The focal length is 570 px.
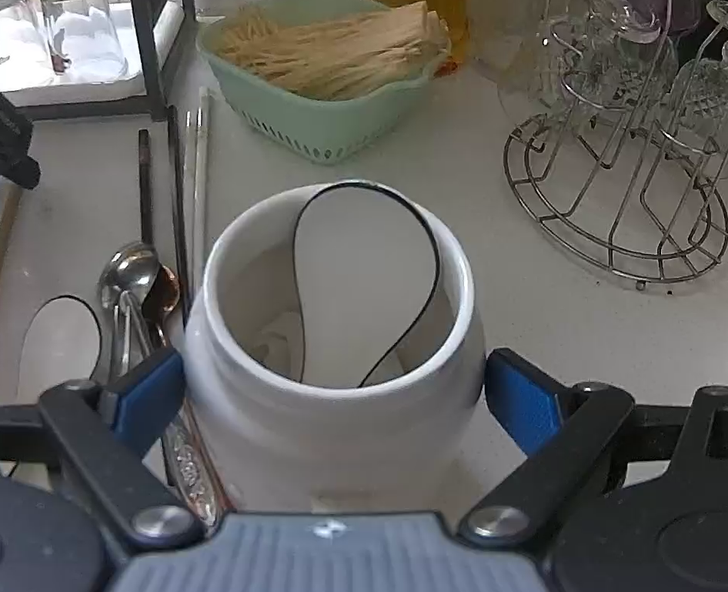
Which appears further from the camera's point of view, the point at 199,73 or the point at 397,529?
the point at 199,73

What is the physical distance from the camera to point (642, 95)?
0.332 m

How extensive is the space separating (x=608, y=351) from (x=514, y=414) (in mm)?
194

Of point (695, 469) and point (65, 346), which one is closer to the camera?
point (695, 469)

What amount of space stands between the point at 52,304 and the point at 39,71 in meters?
0.243

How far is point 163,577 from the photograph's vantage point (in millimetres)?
50

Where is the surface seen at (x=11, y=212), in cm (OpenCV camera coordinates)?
(-22.6, -4.8, 31.2)

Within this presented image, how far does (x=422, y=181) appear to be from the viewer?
35.6 cm

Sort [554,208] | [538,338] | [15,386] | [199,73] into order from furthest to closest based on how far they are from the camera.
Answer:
1. [199,73]
2. [554,208]
3. [538,338]
4. [15,386]

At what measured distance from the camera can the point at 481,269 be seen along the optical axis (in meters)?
0.315

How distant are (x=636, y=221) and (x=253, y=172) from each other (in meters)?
0.254

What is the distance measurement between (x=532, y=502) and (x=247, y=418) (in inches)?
2.64

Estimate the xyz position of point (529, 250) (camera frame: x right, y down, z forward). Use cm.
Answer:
(9.8, -2.5, 32.6)

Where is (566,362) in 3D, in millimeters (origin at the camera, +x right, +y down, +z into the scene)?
(105, 37, 281)

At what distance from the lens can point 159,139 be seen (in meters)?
0.366

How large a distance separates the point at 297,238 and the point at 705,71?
326 millimetres

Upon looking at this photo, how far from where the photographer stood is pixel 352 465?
0.117 m

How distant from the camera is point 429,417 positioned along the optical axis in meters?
0.118

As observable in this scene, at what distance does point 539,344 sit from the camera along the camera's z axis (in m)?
0.287

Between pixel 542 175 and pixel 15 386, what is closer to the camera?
pixel 15 386

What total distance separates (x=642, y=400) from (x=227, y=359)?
236 mm

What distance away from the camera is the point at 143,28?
1.054 ft

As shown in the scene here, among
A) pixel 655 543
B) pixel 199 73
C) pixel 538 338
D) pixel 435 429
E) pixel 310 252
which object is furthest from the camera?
pixel 199 73
